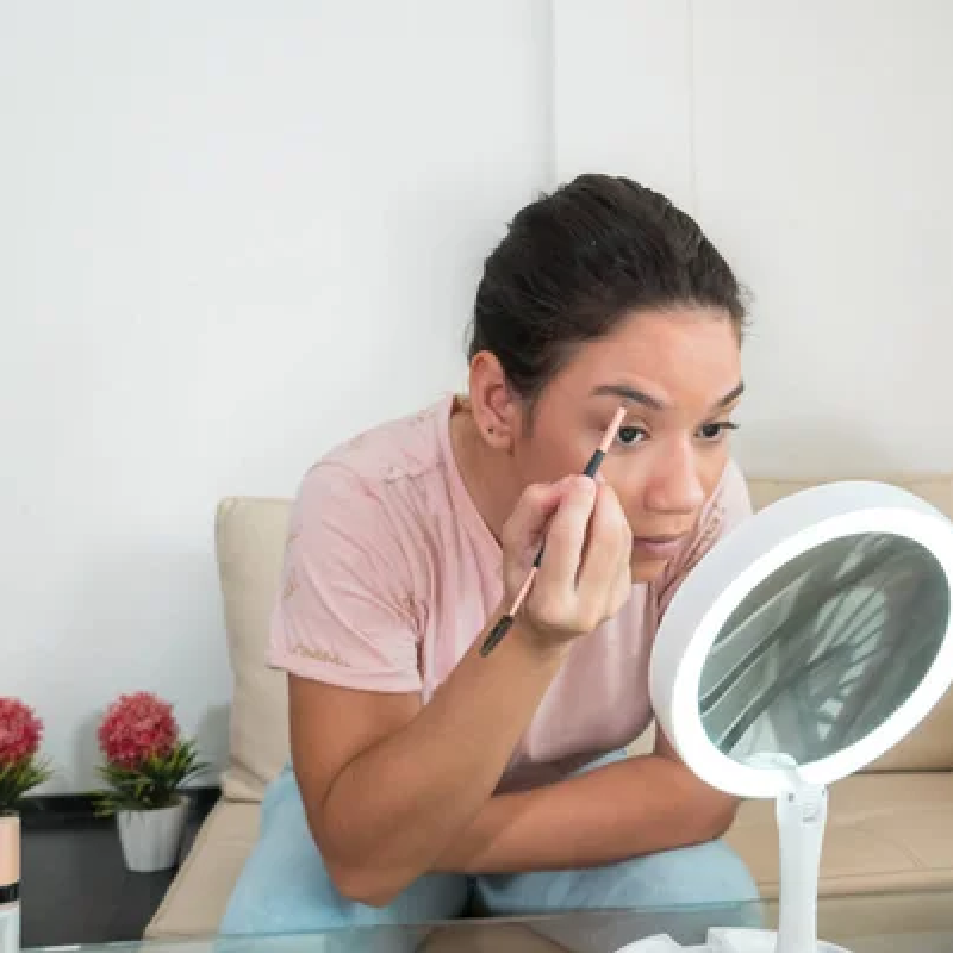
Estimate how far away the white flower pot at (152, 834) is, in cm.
131.4
